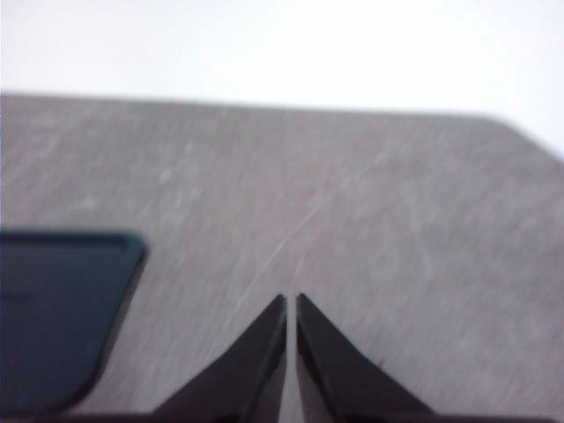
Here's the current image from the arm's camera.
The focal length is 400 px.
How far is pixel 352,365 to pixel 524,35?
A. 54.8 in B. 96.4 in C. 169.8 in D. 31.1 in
D. 31.1 in
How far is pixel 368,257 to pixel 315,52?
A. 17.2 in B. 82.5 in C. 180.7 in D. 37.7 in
A. 17.2 in
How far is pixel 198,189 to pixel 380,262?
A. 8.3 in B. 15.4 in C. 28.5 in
A. 8.3 in
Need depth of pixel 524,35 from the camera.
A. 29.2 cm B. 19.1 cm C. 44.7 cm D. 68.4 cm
D. 68.4 cm
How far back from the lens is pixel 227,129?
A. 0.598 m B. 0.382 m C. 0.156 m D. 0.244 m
A. 0.598 m
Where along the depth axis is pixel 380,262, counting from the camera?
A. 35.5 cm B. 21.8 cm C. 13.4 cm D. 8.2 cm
A. 35.5 cm
